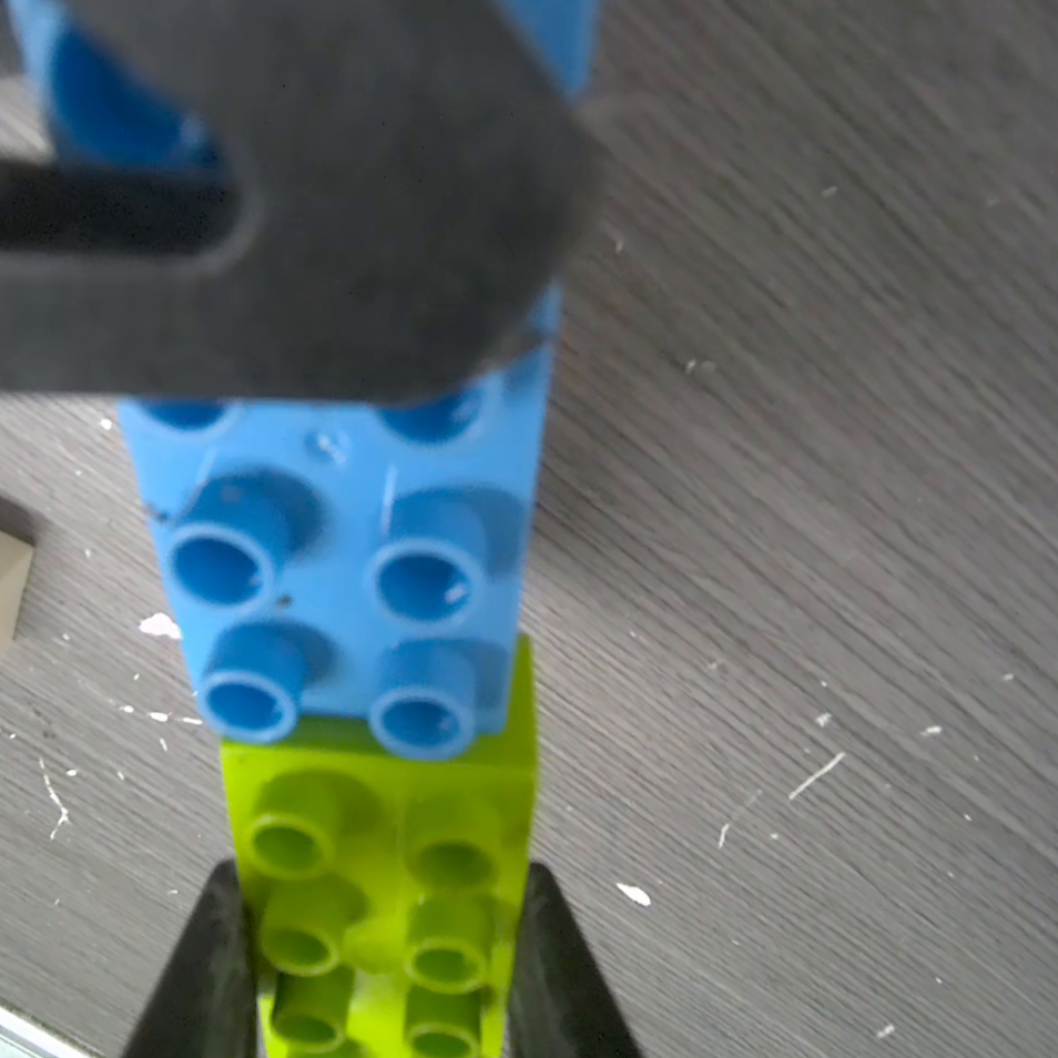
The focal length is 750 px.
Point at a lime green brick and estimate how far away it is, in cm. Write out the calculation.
Pixel: (383, 847)
Opposite edges: (251, 916), (524, 879)
Apparent span = √((524 − 251)² + (916 − 879)²) = 275 px
True span ≈ 2.9 cm
Depth = focal length × true span ÷ apparent span = 750 × 2.9 ÷ 275 = 7.9 cm
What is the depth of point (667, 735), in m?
0.17
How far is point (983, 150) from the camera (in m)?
0.11
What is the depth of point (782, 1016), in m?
0.20
